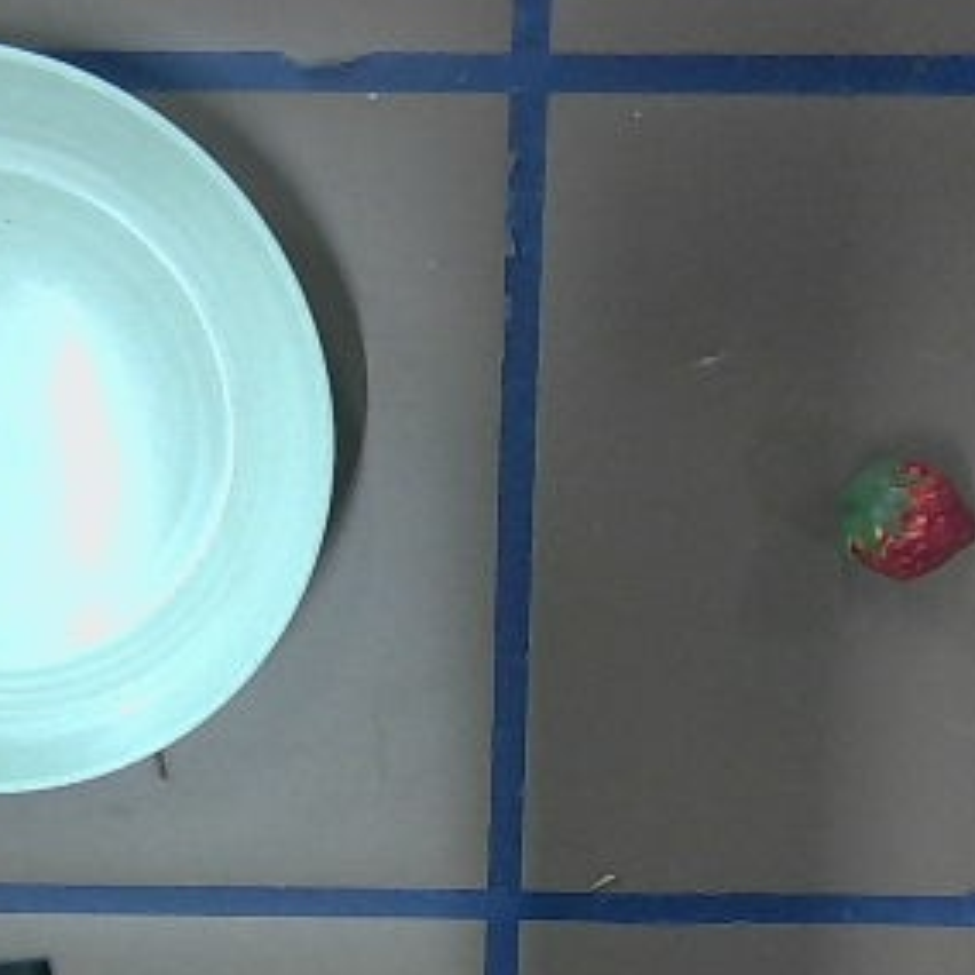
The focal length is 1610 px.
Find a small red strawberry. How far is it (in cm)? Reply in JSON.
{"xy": [901, 516], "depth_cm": 41.6}
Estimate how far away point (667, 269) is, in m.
0.426
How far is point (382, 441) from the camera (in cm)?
44.1
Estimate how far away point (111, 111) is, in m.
0.399
